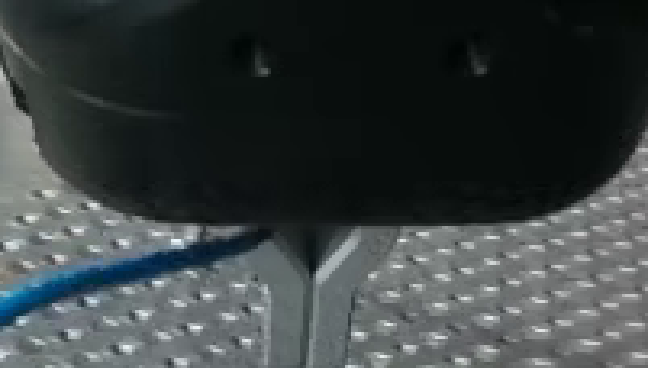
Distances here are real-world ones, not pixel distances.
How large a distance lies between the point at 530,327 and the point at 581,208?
109mm

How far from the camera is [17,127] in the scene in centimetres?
44.8

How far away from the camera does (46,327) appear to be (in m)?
0.340

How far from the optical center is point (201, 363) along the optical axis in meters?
0.342

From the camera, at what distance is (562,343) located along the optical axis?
39.6 centimetres

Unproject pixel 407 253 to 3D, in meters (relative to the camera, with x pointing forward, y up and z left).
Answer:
(0.427, -0.030, -0.036)

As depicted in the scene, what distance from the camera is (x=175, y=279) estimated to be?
0.380m

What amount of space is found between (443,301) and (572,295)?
60mm

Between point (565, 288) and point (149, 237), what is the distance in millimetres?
178

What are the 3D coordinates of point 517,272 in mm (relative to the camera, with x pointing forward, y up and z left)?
(431, -39, -83)

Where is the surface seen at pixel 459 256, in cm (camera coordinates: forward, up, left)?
(43.3, -3.2, -5.9)

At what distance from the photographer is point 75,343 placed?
337mm

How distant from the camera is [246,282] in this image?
38.7 cm

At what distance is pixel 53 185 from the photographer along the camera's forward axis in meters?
0.415

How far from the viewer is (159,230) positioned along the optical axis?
402 mm
